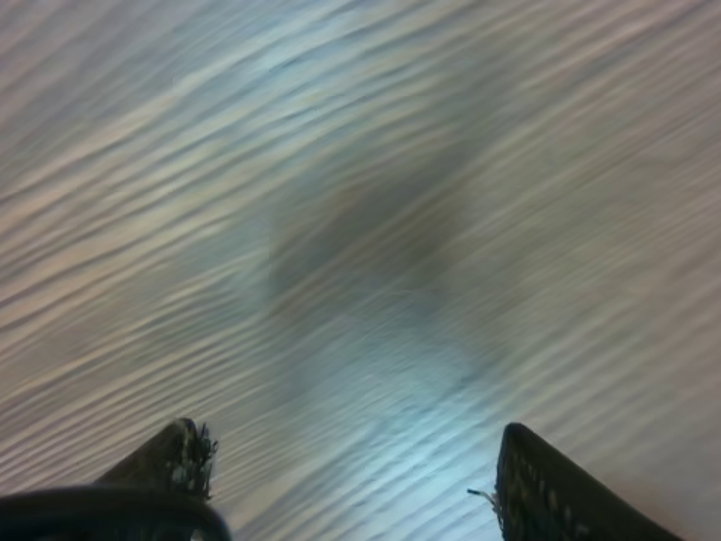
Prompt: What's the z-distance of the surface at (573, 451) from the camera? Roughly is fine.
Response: 229 millimeters

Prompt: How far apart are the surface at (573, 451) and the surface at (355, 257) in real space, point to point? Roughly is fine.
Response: 140 millimeters

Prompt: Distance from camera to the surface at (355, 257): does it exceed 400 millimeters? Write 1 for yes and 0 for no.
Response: 0

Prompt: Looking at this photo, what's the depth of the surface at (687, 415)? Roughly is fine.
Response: 228 millimeters

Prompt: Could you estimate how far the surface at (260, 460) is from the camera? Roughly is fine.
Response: 222 millimeters

